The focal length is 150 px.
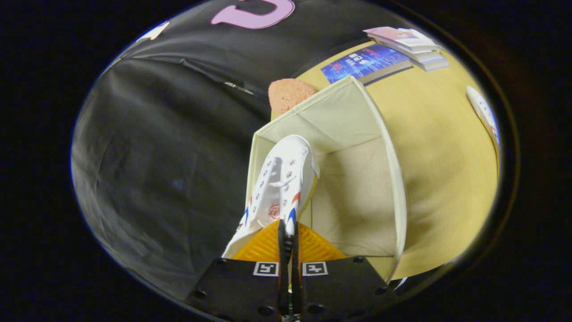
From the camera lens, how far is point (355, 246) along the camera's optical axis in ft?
0.777

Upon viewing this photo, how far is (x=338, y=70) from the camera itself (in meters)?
0.317

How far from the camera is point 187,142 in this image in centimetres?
41.6

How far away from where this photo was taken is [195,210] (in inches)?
15.39

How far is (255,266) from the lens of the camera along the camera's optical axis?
6.2cm

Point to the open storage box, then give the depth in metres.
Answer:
(357, 179), 0.274 metres

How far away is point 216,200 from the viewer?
44.7cm

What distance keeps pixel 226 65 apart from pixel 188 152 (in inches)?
19.43

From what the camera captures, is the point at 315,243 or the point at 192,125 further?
the point at 192,125

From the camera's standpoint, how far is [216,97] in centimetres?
51.7

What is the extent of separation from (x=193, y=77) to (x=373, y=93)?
0.722 meters

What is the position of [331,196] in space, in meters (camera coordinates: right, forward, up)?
(0.092, 0.311, -0.076)

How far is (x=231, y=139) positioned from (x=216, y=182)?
0.200 m

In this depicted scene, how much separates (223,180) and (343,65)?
585mm

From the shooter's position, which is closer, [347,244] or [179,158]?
[347,244]

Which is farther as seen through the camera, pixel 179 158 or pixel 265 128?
pixel 179 158

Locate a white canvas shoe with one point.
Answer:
(281,188)

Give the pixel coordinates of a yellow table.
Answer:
(438, 170)

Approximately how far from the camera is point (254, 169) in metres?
0.223

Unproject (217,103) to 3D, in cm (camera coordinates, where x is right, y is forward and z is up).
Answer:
(-31.0, 51.8, 30.8)

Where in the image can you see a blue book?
[364, 62]
